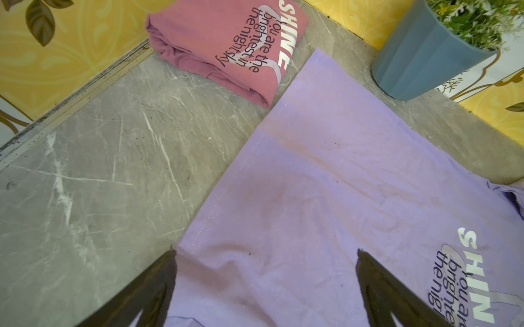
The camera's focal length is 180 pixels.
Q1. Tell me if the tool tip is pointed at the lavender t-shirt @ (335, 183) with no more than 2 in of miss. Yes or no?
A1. No

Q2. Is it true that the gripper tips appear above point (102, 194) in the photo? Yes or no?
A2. No

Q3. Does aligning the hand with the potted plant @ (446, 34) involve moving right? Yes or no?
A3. Yes

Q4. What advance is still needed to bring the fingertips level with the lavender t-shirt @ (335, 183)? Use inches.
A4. 6 in

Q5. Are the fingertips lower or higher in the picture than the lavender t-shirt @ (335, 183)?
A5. Lower

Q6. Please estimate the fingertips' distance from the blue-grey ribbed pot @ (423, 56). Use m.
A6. 0.36 m

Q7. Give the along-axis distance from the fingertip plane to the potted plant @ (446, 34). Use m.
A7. 0.23 m

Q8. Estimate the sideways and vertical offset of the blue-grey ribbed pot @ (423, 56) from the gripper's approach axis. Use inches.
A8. 9 in to the right; 4 in up

